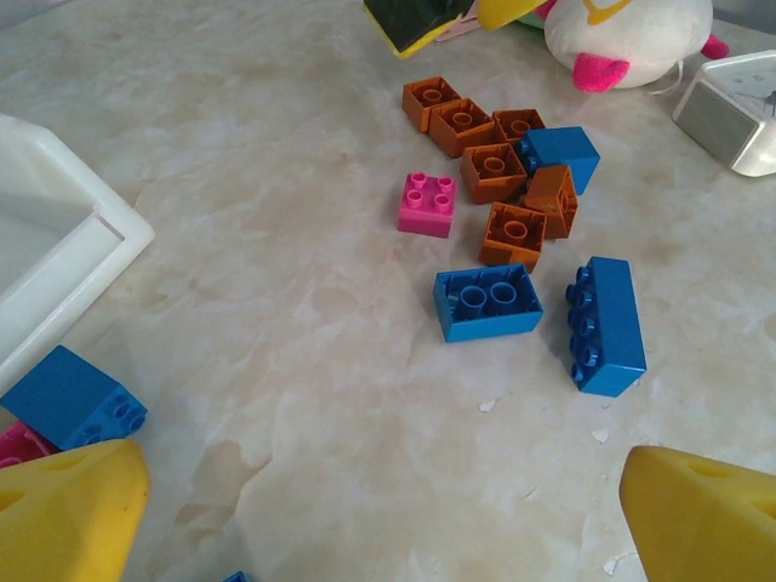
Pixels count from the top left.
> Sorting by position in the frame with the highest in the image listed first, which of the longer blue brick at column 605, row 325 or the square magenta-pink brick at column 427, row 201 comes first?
The square magenta-pink brick
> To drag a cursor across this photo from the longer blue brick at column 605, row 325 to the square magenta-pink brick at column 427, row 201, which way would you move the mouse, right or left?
Left
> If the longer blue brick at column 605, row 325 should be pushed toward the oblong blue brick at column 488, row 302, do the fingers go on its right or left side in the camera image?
Right
